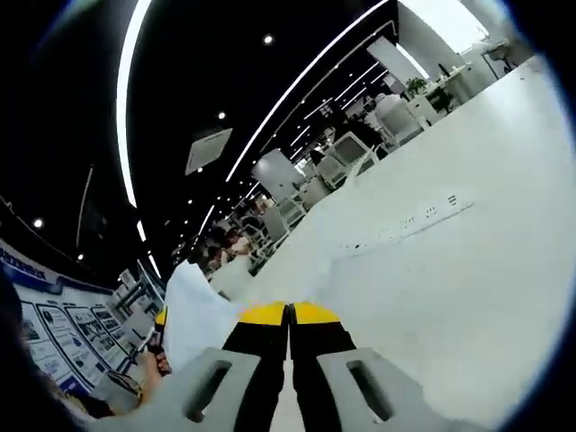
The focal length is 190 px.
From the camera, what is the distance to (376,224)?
0.36m

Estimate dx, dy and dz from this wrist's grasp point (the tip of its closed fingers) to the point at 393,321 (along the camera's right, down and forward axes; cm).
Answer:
(9.8, 5.2, 2.6)

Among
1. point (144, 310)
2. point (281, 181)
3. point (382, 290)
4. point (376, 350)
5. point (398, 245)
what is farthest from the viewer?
point (281, 181)

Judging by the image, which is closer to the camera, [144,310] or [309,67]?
[309,67]

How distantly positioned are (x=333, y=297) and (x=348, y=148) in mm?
1971

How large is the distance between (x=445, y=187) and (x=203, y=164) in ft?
13.39

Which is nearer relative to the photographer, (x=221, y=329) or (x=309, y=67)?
(x=221, y=329)

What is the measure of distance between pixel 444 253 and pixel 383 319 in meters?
0.10

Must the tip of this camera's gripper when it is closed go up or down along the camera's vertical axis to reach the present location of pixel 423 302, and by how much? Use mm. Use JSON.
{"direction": "down", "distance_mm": 30}

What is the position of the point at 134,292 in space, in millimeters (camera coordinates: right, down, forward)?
(-4026, 1949, 3443)

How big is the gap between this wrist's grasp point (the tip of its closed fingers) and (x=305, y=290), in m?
0.26

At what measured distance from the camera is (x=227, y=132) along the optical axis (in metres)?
3.17

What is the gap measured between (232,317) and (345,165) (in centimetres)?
215.3

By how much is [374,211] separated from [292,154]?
5551mm

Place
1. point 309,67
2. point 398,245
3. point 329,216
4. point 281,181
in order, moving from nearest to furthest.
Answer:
1. point 398,245
2. point 329,216
3. point 309,67
4. point 281,181

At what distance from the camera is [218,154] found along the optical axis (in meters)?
3.71

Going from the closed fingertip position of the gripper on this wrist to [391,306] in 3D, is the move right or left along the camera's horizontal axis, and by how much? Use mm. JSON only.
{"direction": "right", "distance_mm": 105}

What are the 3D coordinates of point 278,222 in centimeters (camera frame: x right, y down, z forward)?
(-12.6, 5.4, 242.5)

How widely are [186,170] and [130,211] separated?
10.119 ft

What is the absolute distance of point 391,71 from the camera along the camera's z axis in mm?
3363

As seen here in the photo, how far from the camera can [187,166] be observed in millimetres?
3142

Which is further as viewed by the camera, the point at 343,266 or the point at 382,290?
the point at 343,266

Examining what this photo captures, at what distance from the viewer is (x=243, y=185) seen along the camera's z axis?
537.3cm

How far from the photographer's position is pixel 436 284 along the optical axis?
0.14 metres

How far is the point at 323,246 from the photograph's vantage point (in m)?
0.49

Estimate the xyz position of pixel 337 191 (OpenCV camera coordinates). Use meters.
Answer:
(0.251, -0.139, 0.932)

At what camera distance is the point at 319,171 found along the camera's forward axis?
3530 mm
